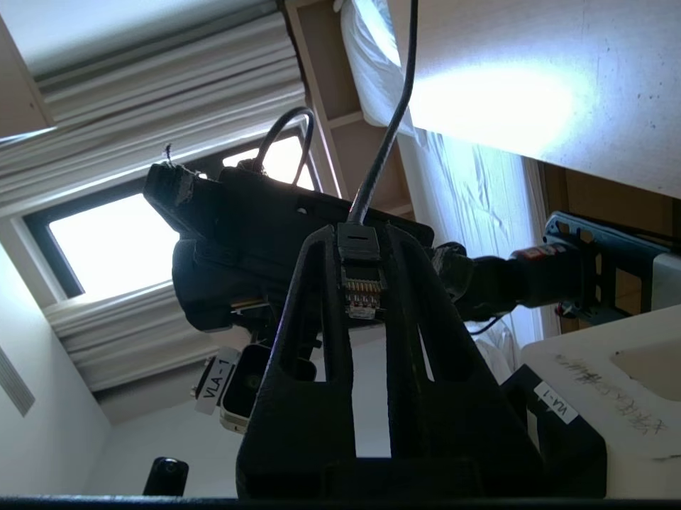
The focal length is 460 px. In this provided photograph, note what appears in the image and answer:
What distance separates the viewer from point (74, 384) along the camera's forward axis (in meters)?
2.396

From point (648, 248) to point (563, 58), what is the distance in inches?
9.43

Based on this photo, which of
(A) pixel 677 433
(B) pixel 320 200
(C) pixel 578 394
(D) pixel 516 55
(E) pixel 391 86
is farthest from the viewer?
(E) pixel 391 86

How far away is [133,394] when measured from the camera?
8.465ft

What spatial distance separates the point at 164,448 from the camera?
7.791 ft

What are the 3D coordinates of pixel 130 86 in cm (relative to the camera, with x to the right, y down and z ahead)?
(-97.2, -77.7, 207.1)

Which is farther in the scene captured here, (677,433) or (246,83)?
(246,83)

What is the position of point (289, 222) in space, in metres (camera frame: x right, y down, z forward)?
(-0.025, -0.015, 0.217)

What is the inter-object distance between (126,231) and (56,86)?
767 millimetres

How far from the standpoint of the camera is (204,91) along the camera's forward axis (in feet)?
6.961

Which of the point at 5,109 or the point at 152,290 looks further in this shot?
the point at 152,290

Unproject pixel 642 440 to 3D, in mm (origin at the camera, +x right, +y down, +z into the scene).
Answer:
(170, 106, 267)

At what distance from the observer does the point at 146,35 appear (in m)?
2.050

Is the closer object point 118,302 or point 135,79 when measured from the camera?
point 135,79

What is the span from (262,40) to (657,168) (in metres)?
1.984

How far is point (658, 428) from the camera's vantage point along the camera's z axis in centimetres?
27.4

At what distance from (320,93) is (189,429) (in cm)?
188.1

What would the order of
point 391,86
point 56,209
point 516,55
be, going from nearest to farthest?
point 516,55 < point 391,86 < point 56,209

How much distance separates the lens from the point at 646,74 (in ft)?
1.441

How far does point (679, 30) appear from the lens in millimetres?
394

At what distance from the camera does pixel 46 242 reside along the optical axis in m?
2.370

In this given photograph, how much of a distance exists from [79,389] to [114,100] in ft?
5.039

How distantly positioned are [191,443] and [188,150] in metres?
1.499
